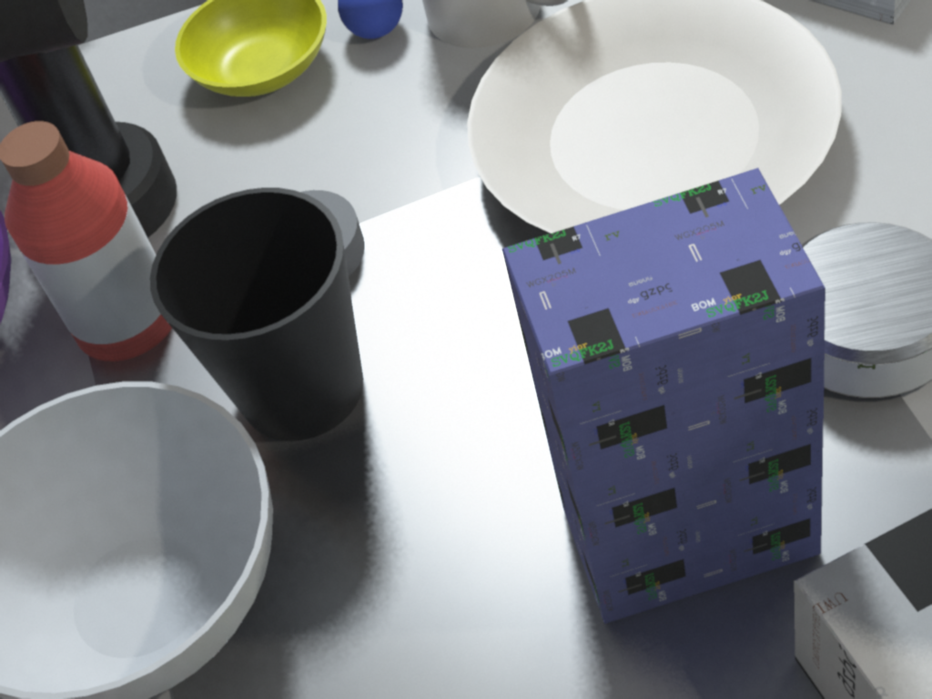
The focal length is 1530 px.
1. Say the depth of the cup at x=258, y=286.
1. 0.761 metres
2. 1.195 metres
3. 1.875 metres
1
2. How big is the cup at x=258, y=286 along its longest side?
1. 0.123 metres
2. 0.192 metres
1
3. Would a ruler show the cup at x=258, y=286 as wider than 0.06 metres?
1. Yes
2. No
1
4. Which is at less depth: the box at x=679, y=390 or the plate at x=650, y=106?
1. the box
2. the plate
1
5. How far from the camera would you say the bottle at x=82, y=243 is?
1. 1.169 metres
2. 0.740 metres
2
